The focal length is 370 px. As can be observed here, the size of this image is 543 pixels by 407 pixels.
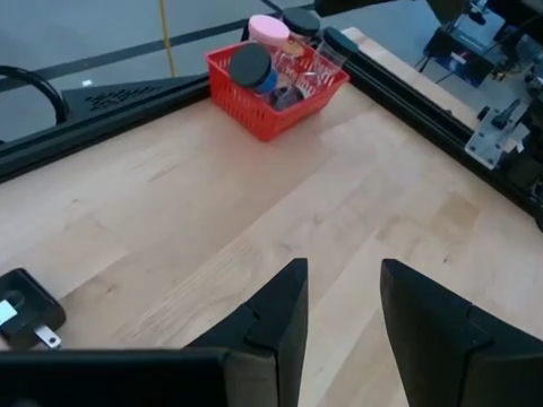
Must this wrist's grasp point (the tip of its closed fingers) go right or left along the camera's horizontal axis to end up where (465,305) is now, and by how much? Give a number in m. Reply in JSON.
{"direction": "right", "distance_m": 0.018}

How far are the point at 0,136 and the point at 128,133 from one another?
1180mm

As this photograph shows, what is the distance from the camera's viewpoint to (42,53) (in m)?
1.65

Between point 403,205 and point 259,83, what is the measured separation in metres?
0.21

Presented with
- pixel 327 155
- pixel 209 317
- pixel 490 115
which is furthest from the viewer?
pixel 490 115

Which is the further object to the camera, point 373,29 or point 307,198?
point 373,29

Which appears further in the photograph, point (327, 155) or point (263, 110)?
point (327, 155)

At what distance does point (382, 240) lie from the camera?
1.251ft

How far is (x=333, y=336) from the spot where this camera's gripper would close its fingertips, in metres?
0.22

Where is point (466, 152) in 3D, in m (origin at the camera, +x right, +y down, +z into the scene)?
(0.280, -0.074, 0.500)

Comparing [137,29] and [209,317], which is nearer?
[209,317]

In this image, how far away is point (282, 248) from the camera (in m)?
0.34

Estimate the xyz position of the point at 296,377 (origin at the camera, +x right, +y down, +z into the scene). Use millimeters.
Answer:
(6, 41, 85)

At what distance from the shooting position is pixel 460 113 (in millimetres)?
590

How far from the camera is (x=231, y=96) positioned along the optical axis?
412mm

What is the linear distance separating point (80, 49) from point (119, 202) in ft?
5.67

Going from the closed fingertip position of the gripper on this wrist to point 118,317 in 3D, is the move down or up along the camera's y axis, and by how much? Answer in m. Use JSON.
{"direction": "down", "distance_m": 0.061}

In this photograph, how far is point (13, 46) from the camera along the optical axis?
1.63 meters

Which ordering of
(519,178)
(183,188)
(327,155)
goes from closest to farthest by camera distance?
(183,188) → (327,155) → (519,178)

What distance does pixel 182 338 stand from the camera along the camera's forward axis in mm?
273

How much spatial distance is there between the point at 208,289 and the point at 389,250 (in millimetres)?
190

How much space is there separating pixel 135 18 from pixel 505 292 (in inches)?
85.82

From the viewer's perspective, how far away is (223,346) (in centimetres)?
6.0

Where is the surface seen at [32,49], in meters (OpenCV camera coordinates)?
(-1.001, -0.650, 1.651)

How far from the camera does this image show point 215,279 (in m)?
0.31

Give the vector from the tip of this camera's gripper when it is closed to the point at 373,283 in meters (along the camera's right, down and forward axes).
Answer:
(0.077, 0.057, 0.237)

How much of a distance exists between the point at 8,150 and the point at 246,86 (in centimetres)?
20.6
